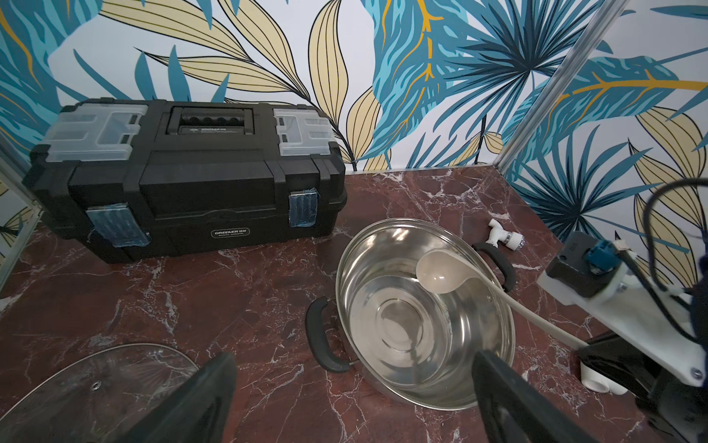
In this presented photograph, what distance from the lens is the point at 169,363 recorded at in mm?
346

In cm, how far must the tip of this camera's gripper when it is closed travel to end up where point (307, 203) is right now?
33.6

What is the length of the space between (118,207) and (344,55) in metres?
0.443

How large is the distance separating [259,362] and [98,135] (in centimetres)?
37.0

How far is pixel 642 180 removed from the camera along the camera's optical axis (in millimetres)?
551

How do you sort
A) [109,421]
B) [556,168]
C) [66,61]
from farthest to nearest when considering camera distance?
[556,168] → [66,61] → [109,421]

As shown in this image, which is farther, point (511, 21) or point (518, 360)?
point (511, 21)

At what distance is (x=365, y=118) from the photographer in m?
0.602

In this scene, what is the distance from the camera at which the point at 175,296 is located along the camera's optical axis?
1.318ft

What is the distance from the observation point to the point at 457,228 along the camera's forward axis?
61.6 cm

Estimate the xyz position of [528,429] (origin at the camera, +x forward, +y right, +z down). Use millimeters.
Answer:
(67, 48, 53)

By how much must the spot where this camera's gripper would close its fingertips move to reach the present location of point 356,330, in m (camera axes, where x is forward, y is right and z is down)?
(0.323, 0.004, 0.125)

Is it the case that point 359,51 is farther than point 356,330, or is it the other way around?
point 359,51

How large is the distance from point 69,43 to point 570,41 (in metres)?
1.008

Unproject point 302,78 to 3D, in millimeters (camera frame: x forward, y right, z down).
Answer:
(498, -102, -266)

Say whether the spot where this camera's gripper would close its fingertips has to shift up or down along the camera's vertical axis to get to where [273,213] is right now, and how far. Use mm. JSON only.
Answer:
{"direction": "up", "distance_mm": 60}

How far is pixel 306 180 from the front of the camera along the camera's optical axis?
393 millimetres

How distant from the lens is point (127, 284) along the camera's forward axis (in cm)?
39.9

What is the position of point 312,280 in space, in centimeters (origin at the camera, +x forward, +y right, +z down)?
(46.2, -7.7, 10.5)

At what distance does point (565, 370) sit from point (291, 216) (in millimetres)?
554

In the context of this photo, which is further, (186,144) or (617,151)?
(617,151)

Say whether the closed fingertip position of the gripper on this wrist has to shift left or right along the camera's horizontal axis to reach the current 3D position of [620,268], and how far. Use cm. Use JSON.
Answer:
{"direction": "right", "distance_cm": 17.5}

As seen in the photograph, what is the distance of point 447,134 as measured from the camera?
2.351 ft

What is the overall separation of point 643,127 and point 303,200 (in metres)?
0.748

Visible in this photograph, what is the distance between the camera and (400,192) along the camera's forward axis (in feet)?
2.164

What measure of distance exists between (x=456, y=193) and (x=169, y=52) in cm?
69.0

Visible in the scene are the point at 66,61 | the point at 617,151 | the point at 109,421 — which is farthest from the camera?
the point at 617,151
